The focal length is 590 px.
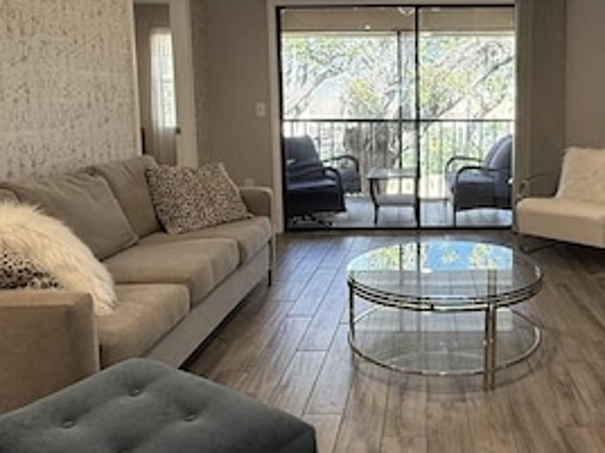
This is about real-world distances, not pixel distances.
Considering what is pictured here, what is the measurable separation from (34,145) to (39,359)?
1573 mm

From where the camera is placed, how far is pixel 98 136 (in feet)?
12.4

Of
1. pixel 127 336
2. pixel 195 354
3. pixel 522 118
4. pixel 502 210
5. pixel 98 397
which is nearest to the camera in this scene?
pixel 98 397

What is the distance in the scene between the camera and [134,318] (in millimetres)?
2243

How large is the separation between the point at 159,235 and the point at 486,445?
2.19 metres

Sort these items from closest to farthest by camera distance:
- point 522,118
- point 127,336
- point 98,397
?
point 98,397 < point 127,336 < point 522,118

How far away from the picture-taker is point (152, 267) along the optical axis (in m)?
2.79

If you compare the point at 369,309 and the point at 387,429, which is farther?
the point at 369,309

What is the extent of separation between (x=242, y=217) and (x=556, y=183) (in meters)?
2.83

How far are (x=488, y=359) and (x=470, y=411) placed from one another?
26 centimetres

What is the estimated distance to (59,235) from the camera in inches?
93.8

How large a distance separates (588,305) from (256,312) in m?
1.90

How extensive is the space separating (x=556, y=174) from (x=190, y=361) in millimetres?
3419

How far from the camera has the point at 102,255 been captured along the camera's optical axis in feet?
10.0

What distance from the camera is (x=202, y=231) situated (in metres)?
3.57

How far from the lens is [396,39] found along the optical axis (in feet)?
17.4

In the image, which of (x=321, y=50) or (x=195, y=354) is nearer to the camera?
(x=195, y=354)

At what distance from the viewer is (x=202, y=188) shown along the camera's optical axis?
3724mm

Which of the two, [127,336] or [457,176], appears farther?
[457,176]

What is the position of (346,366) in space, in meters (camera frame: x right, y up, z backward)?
(0.23, -0.62, -2.75)

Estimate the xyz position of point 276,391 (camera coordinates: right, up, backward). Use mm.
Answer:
(-71, -668, -2604)

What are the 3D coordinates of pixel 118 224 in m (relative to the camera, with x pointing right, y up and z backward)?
(-0.87, 0.03, -3.24)

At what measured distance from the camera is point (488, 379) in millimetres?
2445
